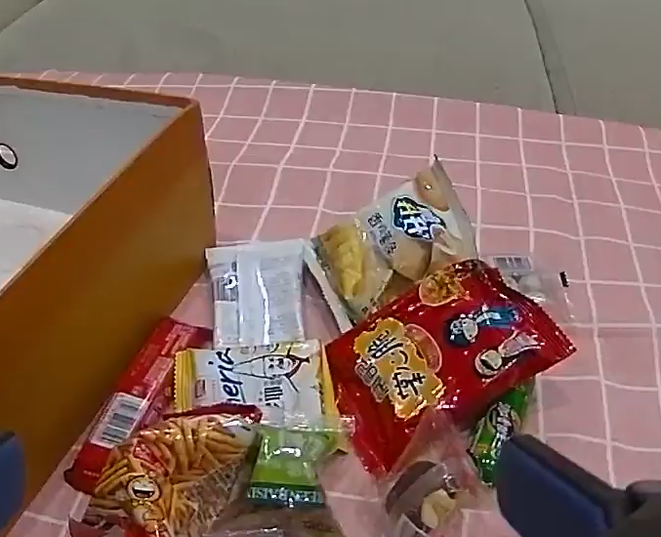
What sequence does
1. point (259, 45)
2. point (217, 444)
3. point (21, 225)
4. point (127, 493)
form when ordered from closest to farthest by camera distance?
point (127, 493) < point (217, 444) < point (21, 225) < point (259, 45)

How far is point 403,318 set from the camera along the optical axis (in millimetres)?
392

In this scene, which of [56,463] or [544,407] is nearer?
[56,463]

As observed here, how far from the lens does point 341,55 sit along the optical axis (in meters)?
0.739

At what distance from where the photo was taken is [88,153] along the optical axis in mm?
477

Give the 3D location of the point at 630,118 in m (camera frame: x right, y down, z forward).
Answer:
(0.289, -0.142, 0.651)

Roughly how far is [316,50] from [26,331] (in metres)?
0.527

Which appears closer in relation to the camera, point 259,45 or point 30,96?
point 30,96

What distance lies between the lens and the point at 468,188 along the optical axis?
21.51 inches

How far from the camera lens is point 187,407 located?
1.229 feet

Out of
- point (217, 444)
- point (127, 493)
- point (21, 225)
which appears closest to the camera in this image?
point (127, 493)

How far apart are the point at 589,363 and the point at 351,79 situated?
40.2 cm

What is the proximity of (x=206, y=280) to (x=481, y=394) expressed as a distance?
0.201 metres

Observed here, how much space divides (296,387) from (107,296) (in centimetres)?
10.9

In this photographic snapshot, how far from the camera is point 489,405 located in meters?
0.361

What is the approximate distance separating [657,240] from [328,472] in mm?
304

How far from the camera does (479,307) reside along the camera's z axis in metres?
0.379

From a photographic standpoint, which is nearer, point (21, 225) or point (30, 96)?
point (30, 96)

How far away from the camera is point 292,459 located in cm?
31.4

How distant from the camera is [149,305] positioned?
1.365 feet

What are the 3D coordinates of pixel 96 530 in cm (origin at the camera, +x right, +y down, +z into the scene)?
(-10.2, 11.6, 29.7)

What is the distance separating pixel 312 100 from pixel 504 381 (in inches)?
14.92

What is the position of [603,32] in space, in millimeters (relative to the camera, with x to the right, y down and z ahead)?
(333, -281, 808)
